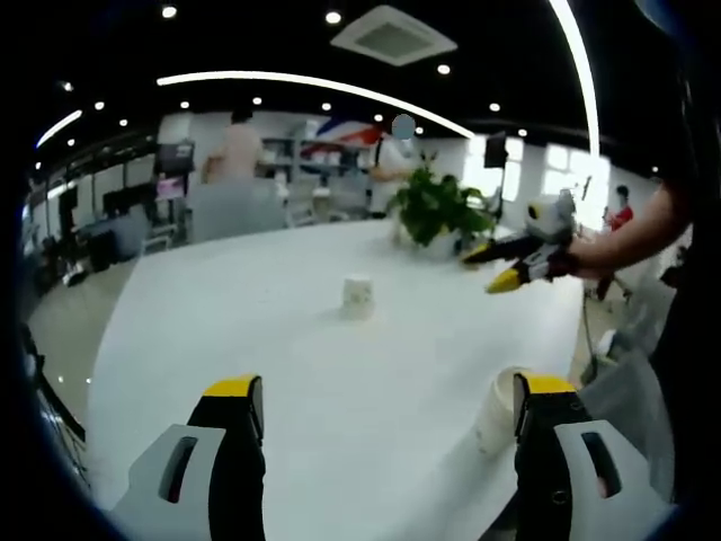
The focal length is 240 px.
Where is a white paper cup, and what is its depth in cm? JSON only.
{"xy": [356, 286], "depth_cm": 45.0}
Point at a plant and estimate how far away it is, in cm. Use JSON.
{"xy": [434, 207], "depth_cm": 72.0}
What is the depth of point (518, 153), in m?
4.28
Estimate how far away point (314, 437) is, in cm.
22.8
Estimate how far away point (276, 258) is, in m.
0.73
